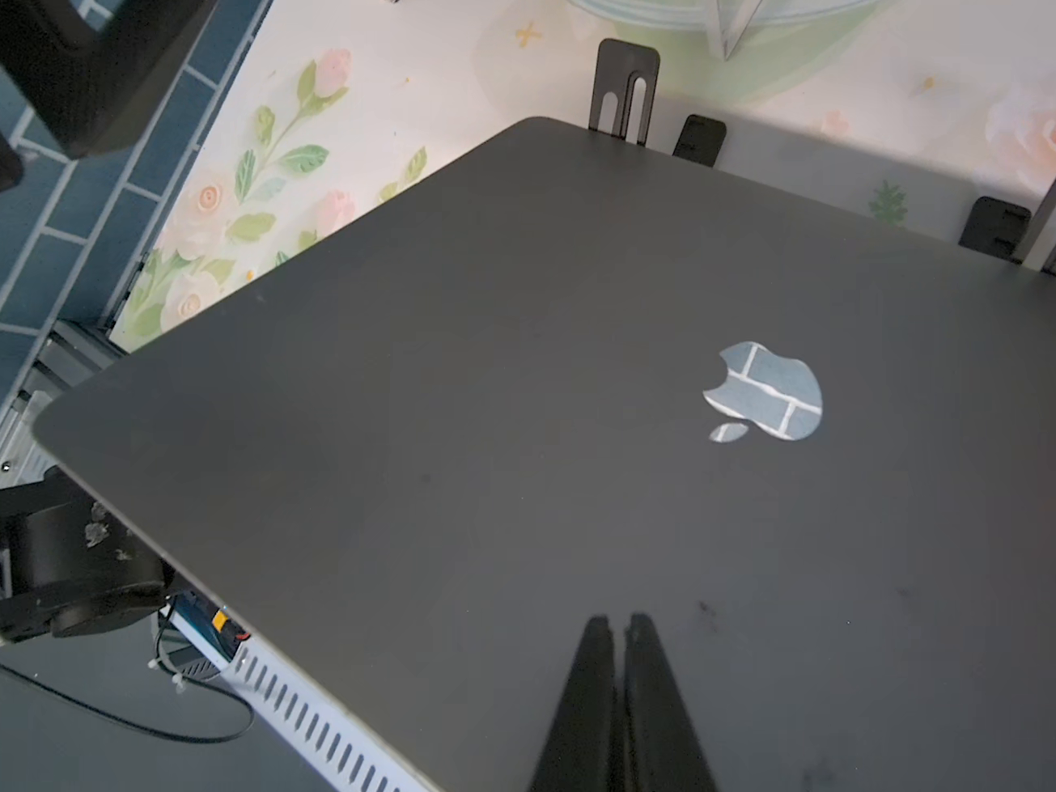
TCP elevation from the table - 0.26 meters
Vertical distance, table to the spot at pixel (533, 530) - 0.25 meters
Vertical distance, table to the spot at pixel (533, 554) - 0.25 meters
